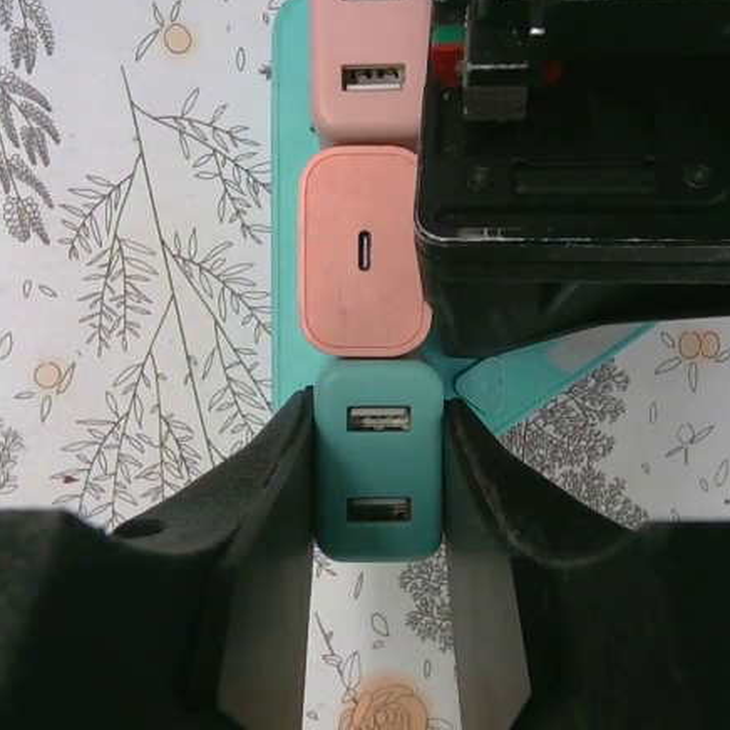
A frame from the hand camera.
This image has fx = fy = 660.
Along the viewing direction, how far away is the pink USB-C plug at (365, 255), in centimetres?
13.2cm.

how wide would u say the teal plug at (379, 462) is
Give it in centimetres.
1.9cm.

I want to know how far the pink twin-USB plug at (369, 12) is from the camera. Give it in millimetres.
131mm.

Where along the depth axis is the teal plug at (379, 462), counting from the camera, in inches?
4.9in.

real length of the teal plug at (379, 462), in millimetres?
38mm.

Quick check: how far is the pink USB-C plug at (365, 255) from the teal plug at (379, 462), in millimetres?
41mm.

